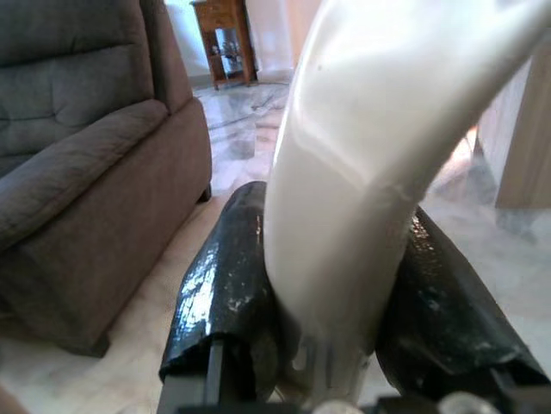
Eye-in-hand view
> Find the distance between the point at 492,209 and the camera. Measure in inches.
49.2 inches from the camera.
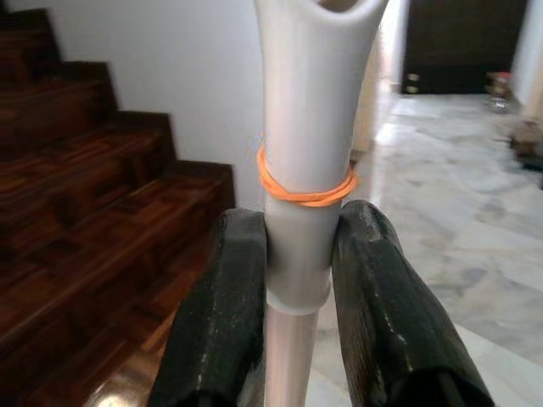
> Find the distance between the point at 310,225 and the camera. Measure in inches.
3.3 inches from the camera.
